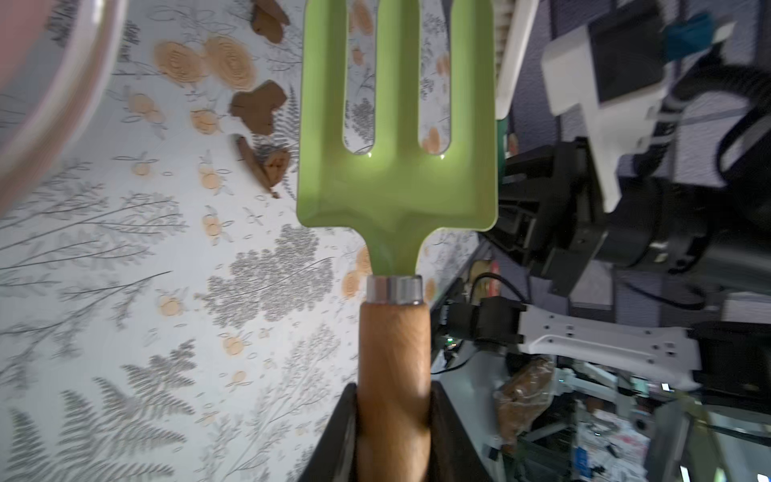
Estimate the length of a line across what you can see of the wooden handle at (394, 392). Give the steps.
Physical size ≈ 2.1 cm
Endpoints: (357, 392), (429, 392)
Size in the image = 429 - 357 = 72 px
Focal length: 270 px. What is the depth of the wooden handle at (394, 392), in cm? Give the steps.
Depth = focal length × physical size / size in the image = 270 × 2.1 / 72 = 7.9 cm
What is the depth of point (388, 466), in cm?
7.4
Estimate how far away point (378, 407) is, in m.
0.075
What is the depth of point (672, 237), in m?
0.165
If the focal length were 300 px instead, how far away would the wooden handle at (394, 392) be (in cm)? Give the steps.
Depth = focal length × physical size / size in the image = 300 × 2.1 / 72 = 8.8 cm
